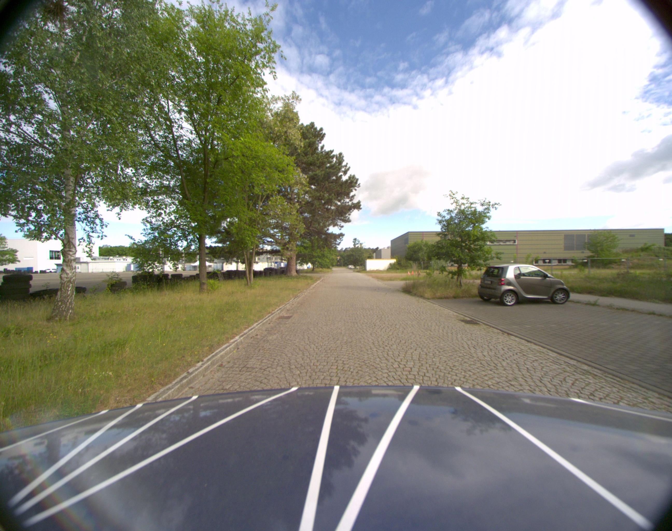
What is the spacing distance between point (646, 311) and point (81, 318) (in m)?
16.6

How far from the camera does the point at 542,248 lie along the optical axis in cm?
6314

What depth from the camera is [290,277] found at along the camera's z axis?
24.2m

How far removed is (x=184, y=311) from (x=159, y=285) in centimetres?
625

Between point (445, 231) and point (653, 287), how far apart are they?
7.96 meters

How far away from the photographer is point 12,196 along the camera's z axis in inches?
193

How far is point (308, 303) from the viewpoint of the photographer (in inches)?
430

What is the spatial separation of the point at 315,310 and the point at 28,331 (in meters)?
7.09

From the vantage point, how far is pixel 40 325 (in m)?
5.36

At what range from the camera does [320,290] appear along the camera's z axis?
54.0ft

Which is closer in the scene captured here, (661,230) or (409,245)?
(409,245)

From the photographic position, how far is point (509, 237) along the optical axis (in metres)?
63.3

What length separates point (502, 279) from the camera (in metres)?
8.76

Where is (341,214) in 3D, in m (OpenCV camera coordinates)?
(0.47, -5.89, 26.12)

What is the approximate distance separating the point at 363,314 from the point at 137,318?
6466 millimetres

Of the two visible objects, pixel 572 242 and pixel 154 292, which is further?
pixel 572 242

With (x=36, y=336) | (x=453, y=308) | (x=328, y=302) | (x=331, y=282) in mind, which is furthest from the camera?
(x=331, y=282)

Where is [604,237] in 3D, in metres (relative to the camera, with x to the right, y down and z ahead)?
(53.09, -6.06, 46.89)

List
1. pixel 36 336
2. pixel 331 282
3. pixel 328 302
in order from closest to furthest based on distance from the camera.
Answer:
pixel 36 336
pixel 328 302
pixel 331 282

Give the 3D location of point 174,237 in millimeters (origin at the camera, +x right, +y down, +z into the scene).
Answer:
(-6526, -1214, 9462)

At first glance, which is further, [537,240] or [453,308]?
[537,240]

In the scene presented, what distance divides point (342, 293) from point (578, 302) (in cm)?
1046

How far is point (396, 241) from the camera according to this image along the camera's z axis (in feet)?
257
